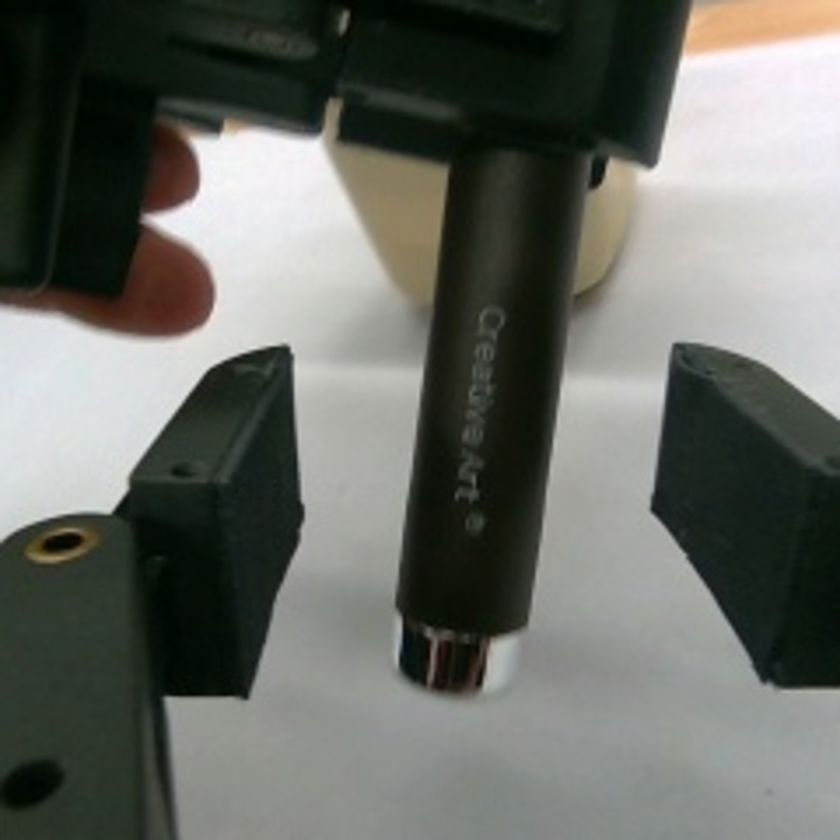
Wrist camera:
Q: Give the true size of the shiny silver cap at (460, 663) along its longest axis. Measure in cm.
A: 1.6
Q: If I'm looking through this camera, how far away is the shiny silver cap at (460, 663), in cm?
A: 9.8
